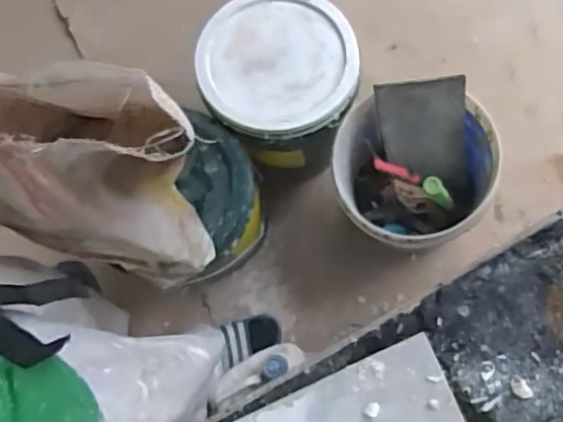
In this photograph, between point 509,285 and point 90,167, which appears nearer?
point 509,285

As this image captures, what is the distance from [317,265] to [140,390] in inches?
28.59

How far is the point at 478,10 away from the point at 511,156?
1.235ft

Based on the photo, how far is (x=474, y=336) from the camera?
53.0cm

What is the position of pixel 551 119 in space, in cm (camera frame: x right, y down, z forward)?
(61.5, -20.9, 130.2)

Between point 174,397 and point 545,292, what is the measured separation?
43.6cm

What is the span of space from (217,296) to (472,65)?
0.782 m

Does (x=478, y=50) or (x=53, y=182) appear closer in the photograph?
(x=53, y=182)

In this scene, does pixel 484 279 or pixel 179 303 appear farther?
pixel 179 303

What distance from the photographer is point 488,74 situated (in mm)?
1358

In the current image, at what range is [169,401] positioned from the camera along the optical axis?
0.718 m

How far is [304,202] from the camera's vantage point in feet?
4.515

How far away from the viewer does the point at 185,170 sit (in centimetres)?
112.5

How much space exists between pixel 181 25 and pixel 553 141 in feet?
3.045

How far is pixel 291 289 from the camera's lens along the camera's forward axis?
4.486ft

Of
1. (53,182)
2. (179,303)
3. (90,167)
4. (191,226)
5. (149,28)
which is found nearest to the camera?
(53,182)

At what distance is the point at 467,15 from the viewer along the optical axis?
1391 mm

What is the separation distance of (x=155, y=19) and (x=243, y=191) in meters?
0.676

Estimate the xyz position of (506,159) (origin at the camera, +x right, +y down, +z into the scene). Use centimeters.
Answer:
(50.6, -11.4, 130.4)

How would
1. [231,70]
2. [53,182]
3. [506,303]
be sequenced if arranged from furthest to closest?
1. [231,70]
2. [53,182]
3. [506,303]

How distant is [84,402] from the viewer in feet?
1.934

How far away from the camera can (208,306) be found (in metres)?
1.353

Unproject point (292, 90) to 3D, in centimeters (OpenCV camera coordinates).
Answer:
(2.2, -21.8, 109.8)
